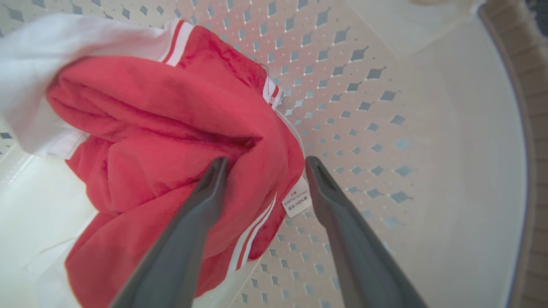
camera depth of the point at x=298, y=217: 0.14 m
est. distance the point at x=340, y=34 to the point at x=62, y=217: 0.21 m
Euclidean distance the point at x=264, y=51 to the point at x=298, y=217: 0.11 m
